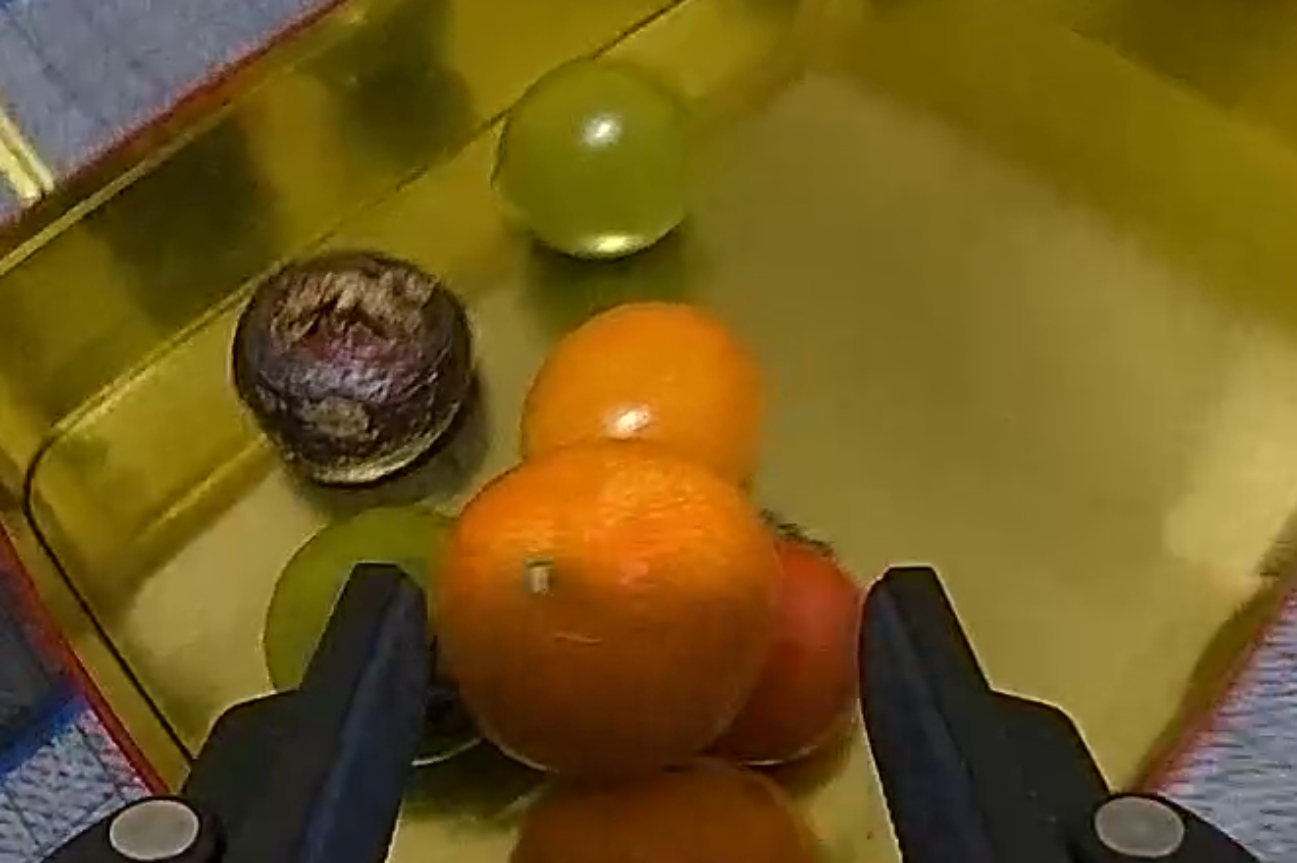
<question>The dark wrinkled fruit at column 348, row 342 width?</question>
<answer>Around 3.9cm across.</answer>
<question>The green fruit at column 599, row 148 width?</question>
<answer>Around 3.4cm across.</answer>
